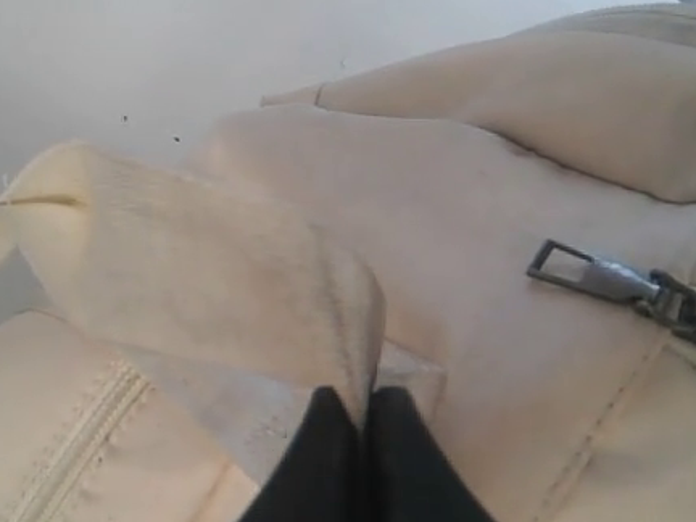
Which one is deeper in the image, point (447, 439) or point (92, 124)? Point (92, 124).
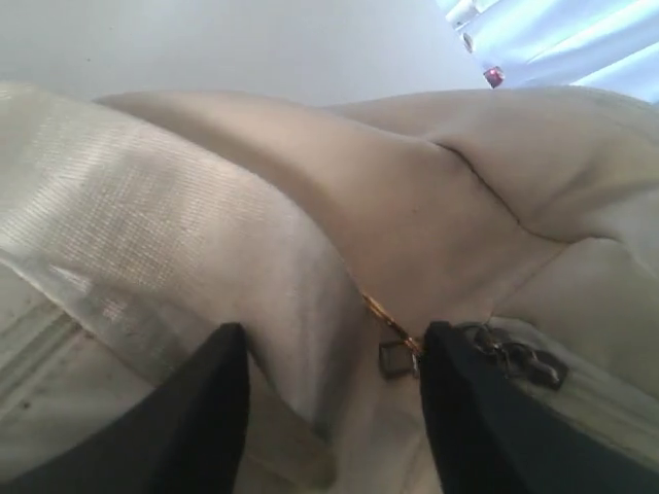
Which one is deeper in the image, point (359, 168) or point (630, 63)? Point (630, 63).
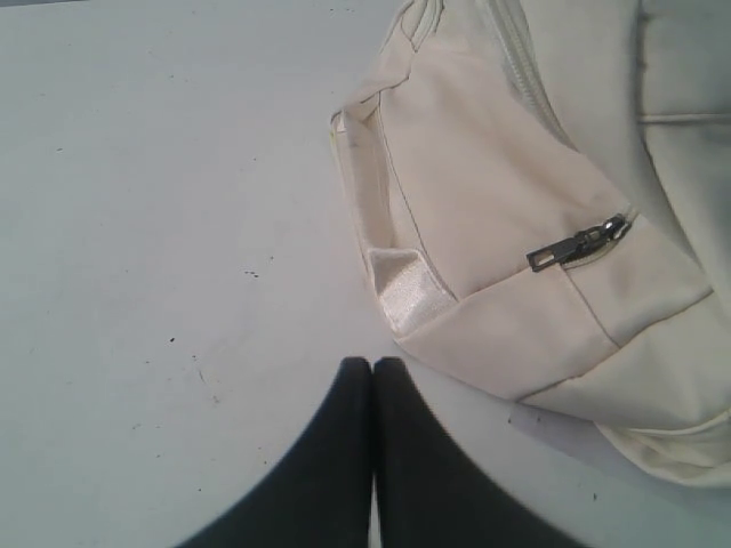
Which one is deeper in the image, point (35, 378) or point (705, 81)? Point (35, 378).
